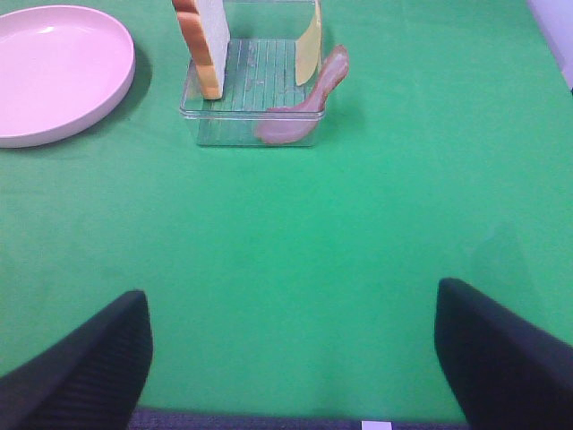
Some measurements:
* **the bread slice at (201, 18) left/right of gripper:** left
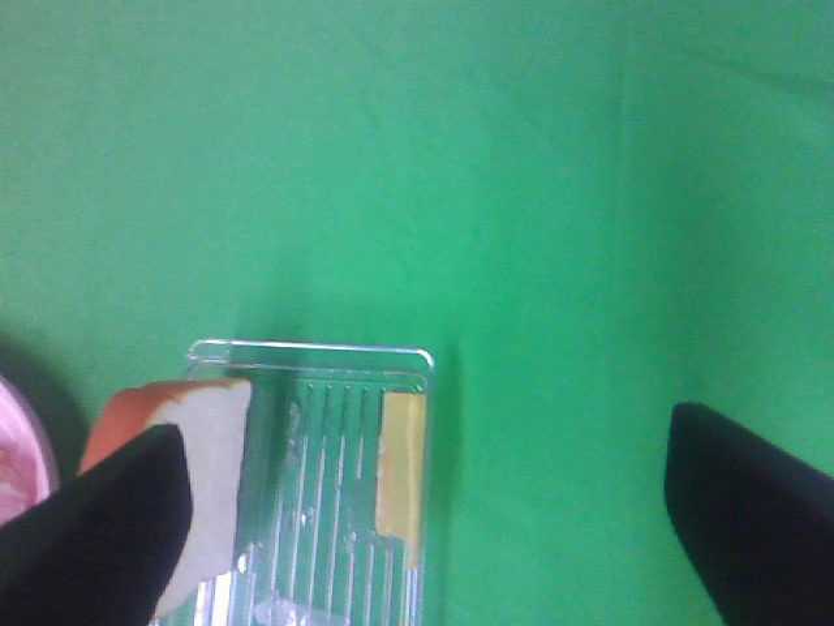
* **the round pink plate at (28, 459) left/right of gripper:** left
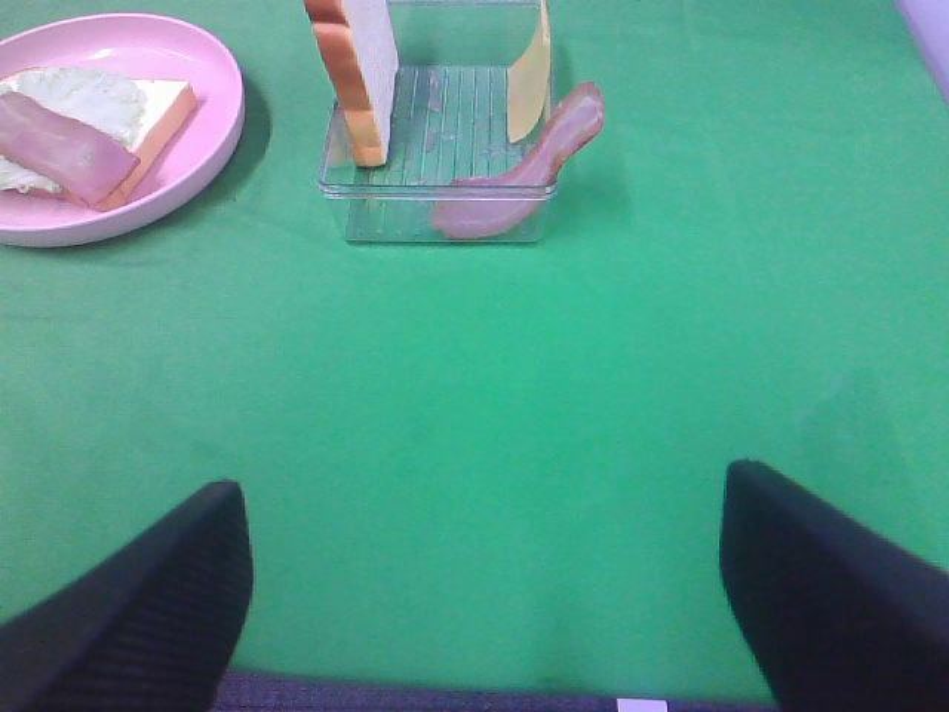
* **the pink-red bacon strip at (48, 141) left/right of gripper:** left
